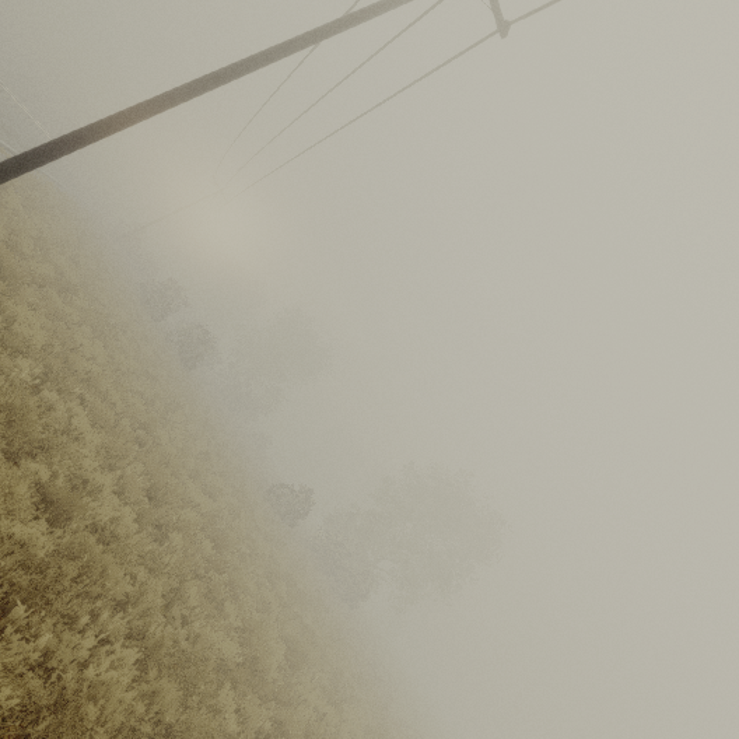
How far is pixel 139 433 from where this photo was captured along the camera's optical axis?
11.4 metres

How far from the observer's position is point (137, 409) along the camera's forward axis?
1128cm

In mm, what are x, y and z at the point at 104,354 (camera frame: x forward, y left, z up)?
(11591, 7081, 399)

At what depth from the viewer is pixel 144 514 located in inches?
313

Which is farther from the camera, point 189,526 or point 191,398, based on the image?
point 191,398

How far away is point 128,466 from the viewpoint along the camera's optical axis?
9303 millimetres

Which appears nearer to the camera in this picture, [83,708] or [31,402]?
[83,708]

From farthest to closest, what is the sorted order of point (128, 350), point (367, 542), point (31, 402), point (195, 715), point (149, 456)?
point (367, 542), point (128, 350), point (149, 456), point (31, 402), point (195, 715)

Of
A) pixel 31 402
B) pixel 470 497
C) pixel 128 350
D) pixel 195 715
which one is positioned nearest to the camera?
pixel 195 715

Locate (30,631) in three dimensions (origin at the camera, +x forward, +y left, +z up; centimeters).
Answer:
(420, 323, -248)

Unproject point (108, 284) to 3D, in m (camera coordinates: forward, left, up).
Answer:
(21.06, 12.73, 4.12)

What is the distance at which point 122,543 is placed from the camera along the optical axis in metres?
6.30

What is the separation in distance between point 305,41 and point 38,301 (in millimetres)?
8184

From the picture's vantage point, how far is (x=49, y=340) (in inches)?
355

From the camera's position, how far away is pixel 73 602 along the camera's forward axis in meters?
4.65

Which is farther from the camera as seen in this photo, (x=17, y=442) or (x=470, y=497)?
(x=470, y=497)

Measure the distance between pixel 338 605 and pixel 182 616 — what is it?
22.9 metres

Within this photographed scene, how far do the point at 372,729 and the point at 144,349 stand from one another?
16723mm
